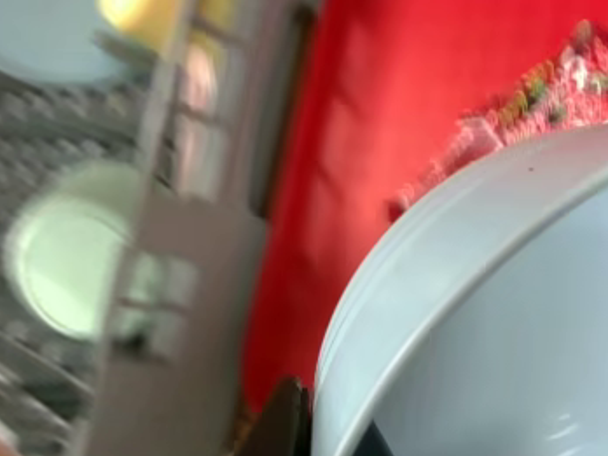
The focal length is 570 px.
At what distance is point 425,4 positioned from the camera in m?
0.33

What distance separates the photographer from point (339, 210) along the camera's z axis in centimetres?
34.1

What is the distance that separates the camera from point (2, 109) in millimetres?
535

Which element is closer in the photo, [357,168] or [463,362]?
[463,362]

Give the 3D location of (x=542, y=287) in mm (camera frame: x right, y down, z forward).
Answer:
(50, 12, 120)

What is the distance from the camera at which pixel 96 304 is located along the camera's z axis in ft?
1.12

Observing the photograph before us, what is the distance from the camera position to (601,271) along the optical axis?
11.8 centimetres

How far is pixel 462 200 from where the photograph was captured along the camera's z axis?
90 millimetres

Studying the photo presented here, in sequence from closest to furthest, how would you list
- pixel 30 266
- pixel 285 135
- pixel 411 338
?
pixel 411 338, pixel 30 266, pixel 285 135

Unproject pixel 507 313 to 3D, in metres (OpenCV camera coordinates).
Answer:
(0.043, 0.018, 0.120)

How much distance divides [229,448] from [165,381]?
0.06m

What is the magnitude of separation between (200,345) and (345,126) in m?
0.16

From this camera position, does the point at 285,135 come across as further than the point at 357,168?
Yes

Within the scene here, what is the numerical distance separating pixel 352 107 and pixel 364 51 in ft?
0.12

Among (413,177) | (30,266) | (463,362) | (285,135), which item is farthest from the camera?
(285,135)

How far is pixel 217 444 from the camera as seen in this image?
0.36 m

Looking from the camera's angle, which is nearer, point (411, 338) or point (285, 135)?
point (411, 338)

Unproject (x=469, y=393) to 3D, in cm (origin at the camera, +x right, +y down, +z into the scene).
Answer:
(3.6, 3.6, 12.4)

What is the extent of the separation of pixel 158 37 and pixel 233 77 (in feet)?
0.18

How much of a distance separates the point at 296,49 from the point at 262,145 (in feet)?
0.23

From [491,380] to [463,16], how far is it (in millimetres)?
249

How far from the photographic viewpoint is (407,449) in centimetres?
12.1

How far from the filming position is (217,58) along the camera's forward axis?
0.34 m
